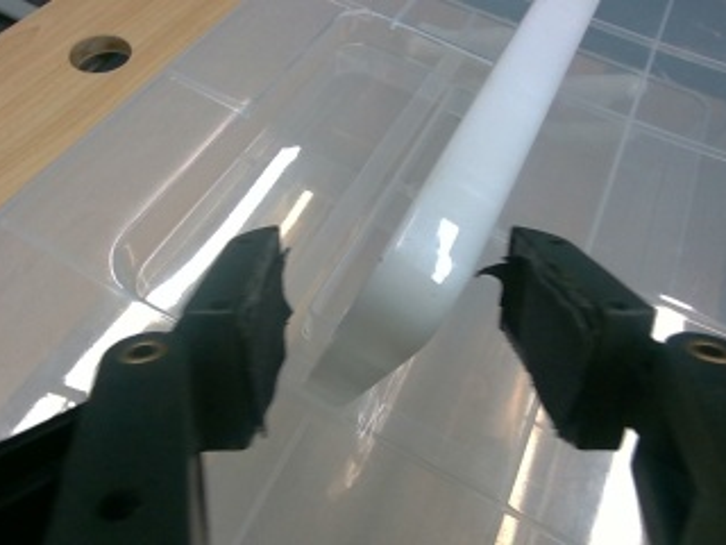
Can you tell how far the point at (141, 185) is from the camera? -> about 34.5 centimeters
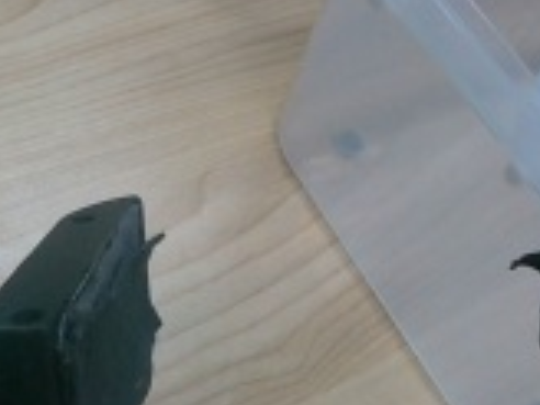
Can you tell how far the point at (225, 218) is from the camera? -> about 24.4 centimeters
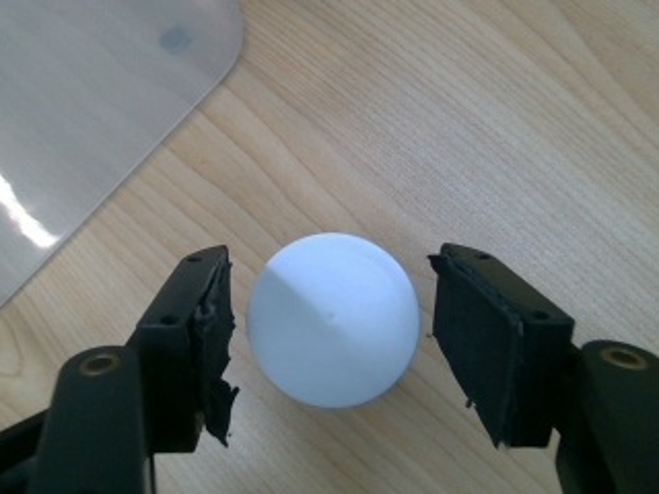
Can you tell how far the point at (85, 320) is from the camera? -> about 15.6 centimeters
